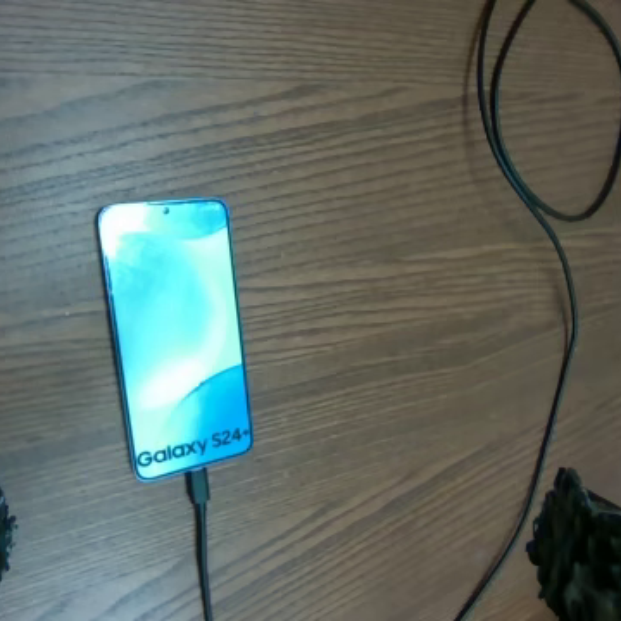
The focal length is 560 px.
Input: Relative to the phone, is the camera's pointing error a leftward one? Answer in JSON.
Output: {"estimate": "no"}
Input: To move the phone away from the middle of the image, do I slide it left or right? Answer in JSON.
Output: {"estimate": "left"}
